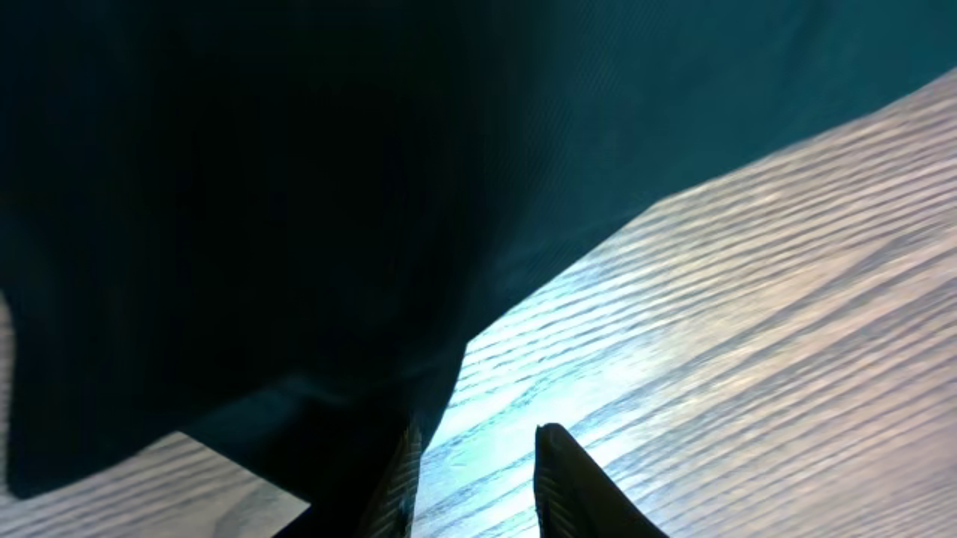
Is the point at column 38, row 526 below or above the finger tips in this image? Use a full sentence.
The point at column 38, row 526 appears below the finger tips in the image.
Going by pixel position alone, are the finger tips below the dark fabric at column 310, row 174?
Yes.
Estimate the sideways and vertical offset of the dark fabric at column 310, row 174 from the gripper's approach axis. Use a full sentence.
The sideways and vertical offset from the gripper's axis to the dark fabric at column 310, row 174 is 3.1 cm left and 4.8 cm up.
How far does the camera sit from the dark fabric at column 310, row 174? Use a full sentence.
From the viewpoint of this photo, the dark fabric at column 310, row 174 is 9.2 cm away.
